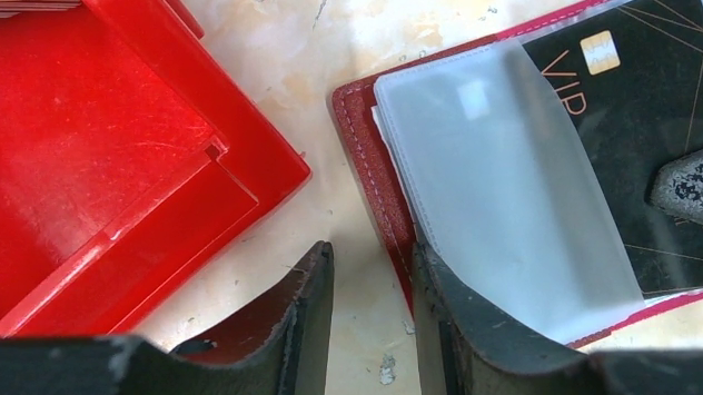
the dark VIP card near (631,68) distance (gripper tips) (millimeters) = 98
